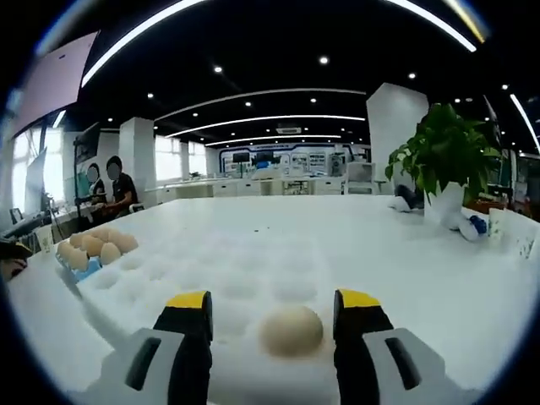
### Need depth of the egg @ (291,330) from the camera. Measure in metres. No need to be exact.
0.08 metres

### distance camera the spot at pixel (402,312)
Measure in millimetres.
118 millimetres

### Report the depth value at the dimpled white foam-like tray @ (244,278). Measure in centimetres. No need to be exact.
17 centimetres

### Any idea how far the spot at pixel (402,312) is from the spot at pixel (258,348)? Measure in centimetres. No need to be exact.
15 centimetres

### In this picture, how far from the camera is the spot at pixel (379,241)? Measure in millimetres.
299 millimetres

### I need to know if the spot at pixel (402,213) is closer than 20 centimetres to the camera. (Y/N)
N

